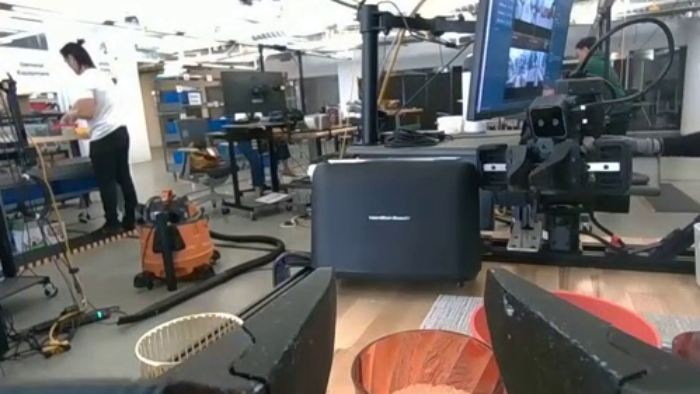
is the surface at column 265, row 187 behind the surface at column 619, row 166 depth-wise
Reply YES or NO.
YES.
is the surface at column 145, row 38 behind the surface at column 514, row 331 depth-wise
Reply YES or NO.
YES.
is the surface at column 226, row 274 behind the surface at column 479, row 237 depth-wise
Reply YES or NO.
YES.
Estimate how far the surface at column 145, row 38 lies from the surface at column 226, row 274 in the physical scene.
Approximately 11.5 ft.
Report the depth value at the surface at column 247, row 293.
Approximately 9.0 ft.
